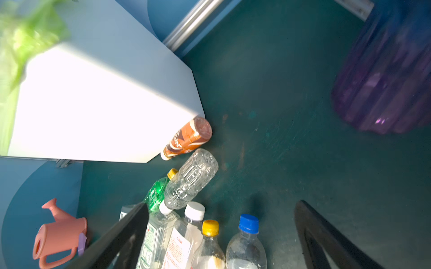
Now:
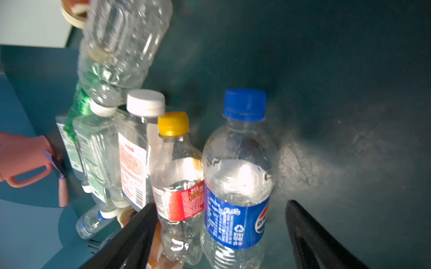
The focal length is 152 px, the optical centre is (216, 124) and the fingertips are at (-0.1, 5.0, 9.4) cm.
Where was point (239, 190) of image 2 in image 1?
out of view
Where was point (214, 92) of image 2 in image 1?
[234, 211]
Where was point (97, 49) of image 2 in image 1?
[183, 182]
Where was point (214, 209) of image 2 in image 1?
out of view
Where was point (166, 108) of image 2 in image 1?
[204, 215]
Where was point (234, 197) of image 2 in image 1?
out of view
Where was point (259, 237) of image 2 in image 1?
out of view
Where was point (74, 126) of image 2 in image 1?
[149, 219]
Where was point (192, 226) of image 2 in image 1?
out of view
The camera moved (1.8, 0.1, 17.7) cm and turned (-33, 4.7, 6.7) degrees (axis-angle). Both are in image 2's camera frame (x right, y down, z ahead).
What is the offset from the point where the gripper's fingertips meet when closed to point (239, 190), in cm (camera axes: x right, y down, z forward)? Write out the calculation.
Match in image 1: out of view, so can't triangulate
Depth ≈ 10.5 cm
Right of the camera ≈ 1.6 cm
Down from the camera ≈ 4.3 cm
From the fingertips = (right, down, depth) - fingertips = (1.6, 4.3, 10.5) - (-0.1, 5.0, 9.4) = (1.7, -0.7, 1.1) cm
Would closing now pinch that exact spot? maybe
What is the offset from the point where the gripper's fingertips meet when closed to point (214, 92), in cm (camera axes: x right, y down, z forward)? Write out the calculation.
Match in image 1: (234, 211)
Lens distortion: small, but non-square pixels can throw off triangulation
Depth ≈ 15.7 cm
Right of the camera ≈ -0.2 cm
Down from the camera ≈ -3.1 cm
From the fingertips = (right, down, depth) - fingertips = (-0.2, -3.1, 15.7) - (-0.1, 5.0, 9.4) = (-0.1, -8.1, 6.3) cm
Would closing now pinch that exact spot? no
